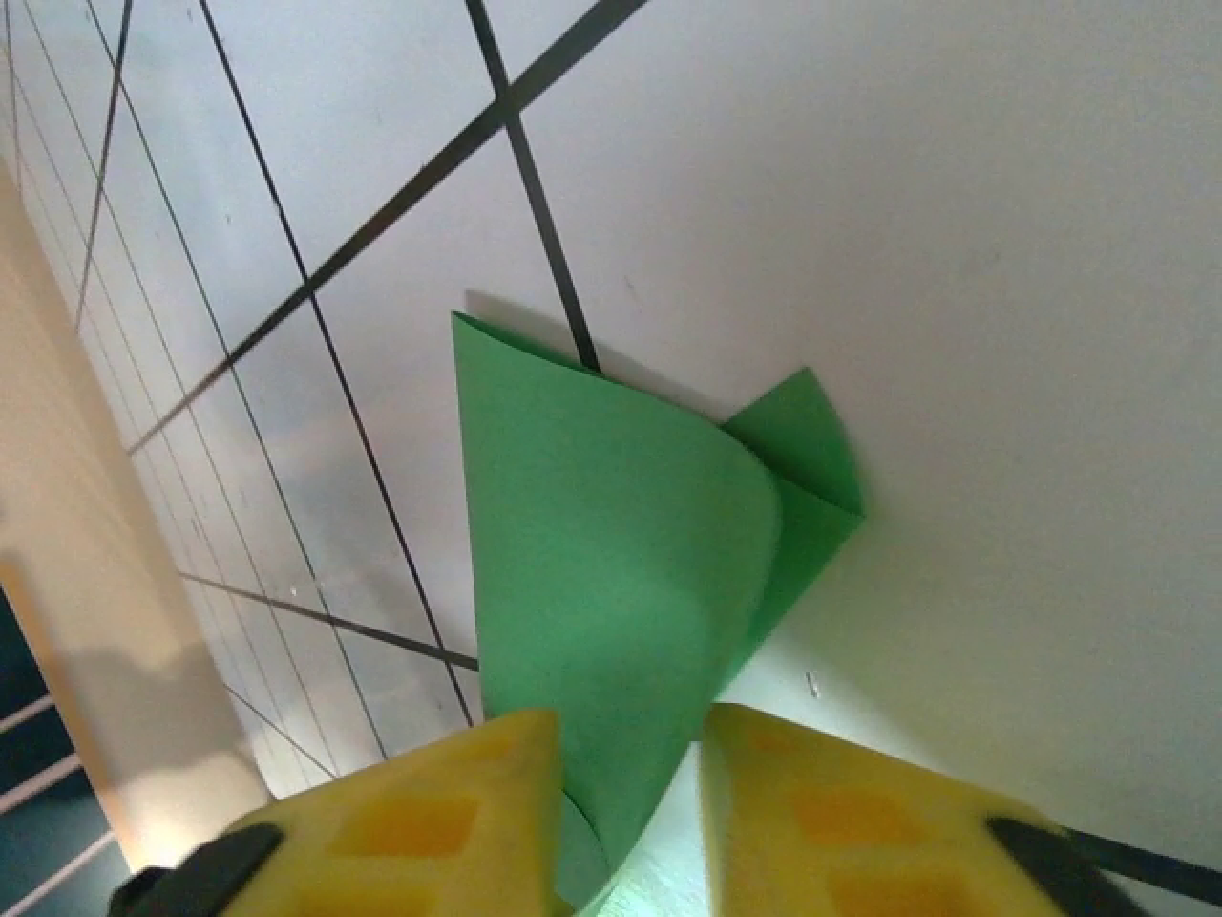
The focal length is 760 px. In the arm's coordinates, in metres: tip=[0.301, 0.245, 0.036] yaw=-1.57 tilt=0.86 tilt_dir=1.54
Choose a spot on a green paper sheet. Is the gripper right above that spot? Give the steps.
Green paper sheet: pixel (646, 535)
Where the gripper would land: (723, 679)
Gap right in the image: about -0.015 m
Gap up in the image: about 0.016 m
Image right, in the arm's axes = (cos(yaw), sin(yaw)) = (cos(-1.57), sin(-1.57)) = (0.001, -1.000)
Image up, in the arm's axes = (-sin(yaw), cos(yaw)) = (1.000, 0.001)
Move = gap right * image right + gap up * image up = -0.015 * (0.001, -1.000) + 0.016 * (1.000, 0.001) = (0.016, 0.015) m
New position = tip + move = (0.301, 0.245) + (0.016, 0.015) = (0.317, 0.260) m
Length of the move = sqrt(0.016^2 + 0.015^2) = 0.022 m
Lined up (within 0.02 m)? 0.022 >= 0.02, so no
